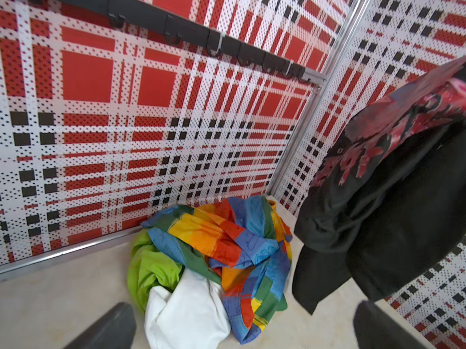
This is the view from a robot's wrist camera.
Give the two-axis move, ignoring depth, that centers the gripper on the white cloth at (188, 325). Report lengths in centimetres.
9.4 cm to the left, then 29.9 cm down
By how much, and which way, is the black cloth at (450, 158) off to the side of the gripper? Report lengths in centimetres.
20.0 cm to the right
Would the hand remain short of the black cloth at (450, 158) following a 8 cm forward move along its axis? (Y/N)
Y
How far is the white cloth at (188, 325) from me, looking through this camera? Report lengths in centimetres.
40.2 cm
